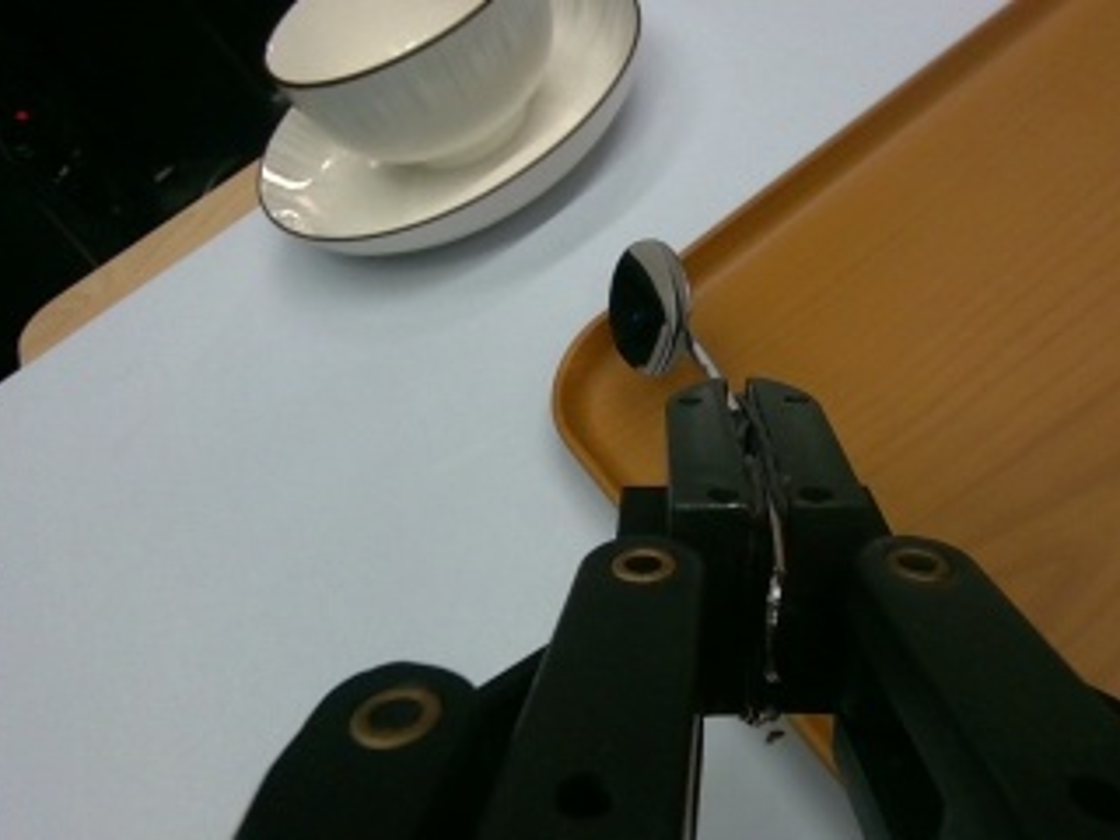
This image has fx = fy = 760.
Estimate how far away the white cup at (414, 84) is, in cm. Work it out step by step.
Real size ≈ 9.4 cm
Opposite edges: (278, 84), (537, 84)
Size in the image = 537 - 278 = 259 px
Distance = focal length × real size / size in the image = 760 × 9.4 / 259 = 27.6 cm
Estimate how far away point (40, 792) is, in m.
0.228
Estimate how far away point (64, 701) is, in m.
0.245
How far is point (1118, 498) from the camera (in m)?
0.175
